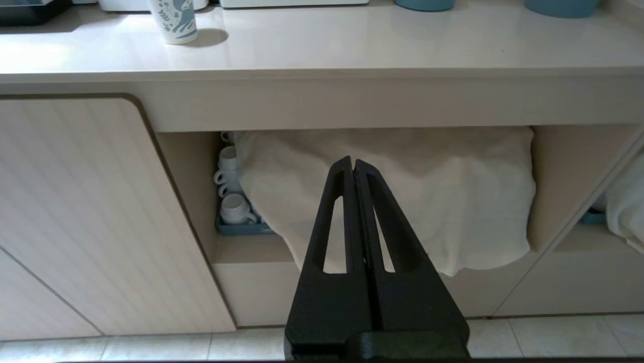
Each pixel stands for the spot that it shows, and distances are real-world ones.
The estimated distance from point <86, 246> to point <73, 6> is 47 cm.
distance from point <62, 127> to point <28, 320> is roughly 75 cm
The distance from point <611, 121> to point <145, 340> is 128 cm.
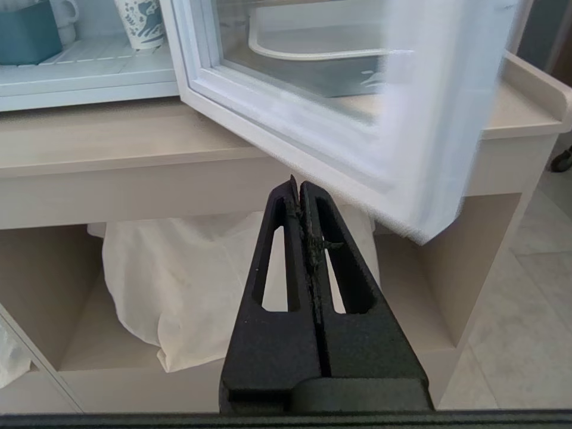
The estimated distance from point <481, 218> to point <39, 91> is 70 cm.
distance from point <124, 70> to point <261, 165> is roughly 25 cm
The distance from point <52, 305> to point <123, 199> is 43 cm.
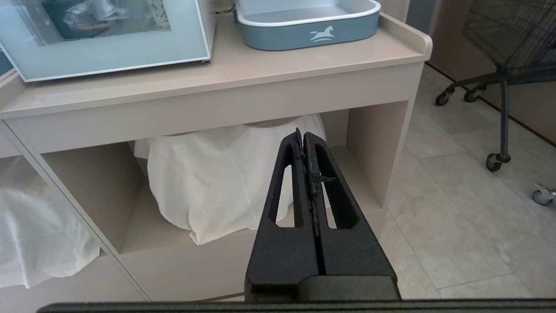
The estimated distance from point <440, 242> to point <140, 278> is 119 cm.
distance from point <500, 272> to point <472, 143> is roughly 83 cm
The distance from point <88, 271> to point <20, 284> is 19 cm.
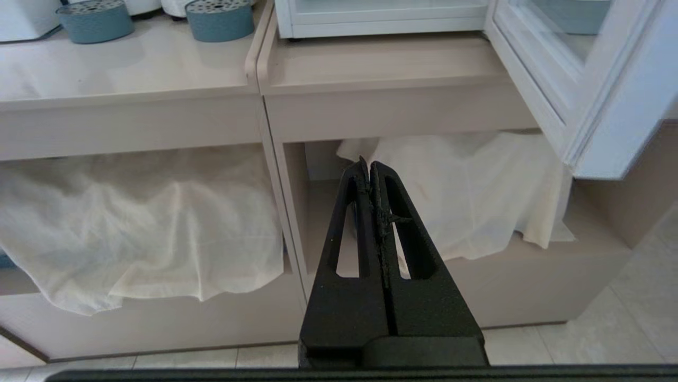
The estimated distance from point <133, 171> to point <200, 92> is 43 cm.
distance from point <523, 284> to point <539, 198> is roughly 27 cm
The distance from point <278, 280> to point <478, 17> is 69 cm.
